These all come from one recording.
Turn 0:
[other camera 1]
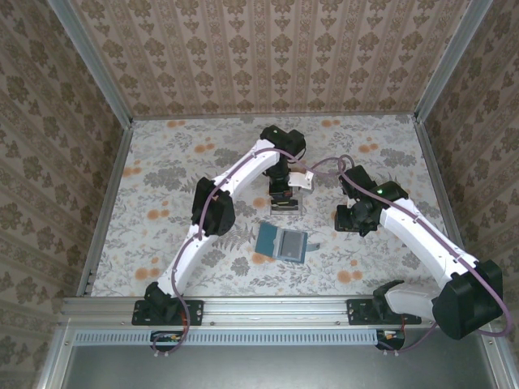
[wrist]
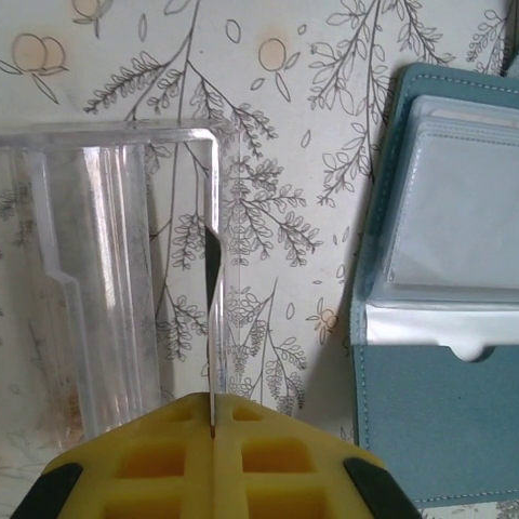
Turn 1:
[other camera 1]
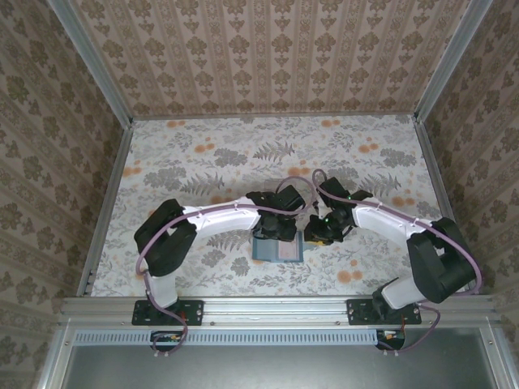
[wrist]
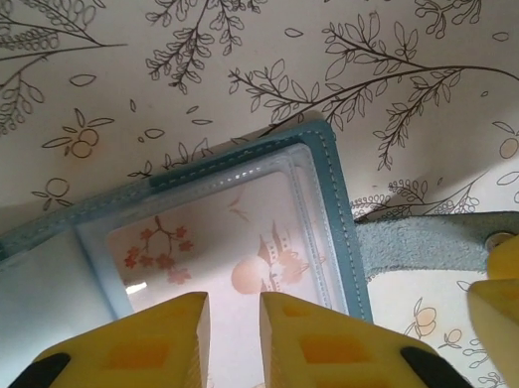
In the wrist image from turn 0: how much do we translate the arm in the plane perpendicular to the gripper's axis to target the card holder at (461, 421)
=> 9.5 cm to the right, 5.2 cm down.
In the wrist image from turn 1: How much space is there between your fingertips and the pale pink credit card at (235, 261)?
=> 2.2 cm.
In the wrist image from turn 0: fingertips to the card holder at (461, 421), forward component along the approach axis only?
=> 4.6 cm.
